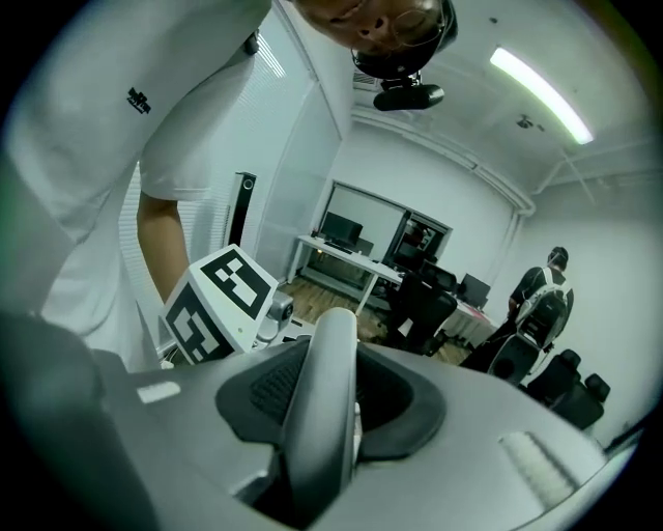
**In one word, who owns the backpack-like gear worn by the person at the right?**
Unknown; the photo can't show ownership.

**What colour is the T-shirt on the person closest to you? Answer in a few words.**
White.

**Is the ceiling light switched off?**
No, it's lit.

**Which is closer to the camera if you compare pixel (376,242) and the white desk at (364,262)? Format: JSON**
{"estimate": "white desk at (364,262)"}

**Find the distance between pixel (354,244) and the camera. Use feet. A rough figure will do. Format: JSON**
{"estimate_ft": 8}

